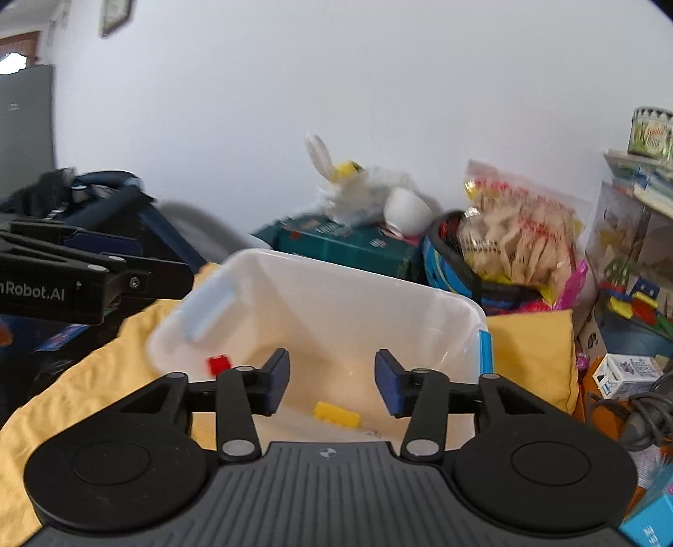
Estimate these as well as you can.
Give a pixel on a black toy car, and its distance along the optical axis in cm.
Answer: black toy car not visible
What's the depth of pixel 119,343 in this frame?
Answer: 36.5 centimetres
From this vantage point, how far off is the yellow cloth at 530,345?
Answer: 34.2 centimetres
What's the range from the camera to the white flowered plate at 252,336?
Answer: not visible
Depth reading at pixel 327,401?
Answer: 35.2 centimetres
Answer this for the image: the green carton at 349,244 closer to the camera than pixel 135,349?
Answer: no
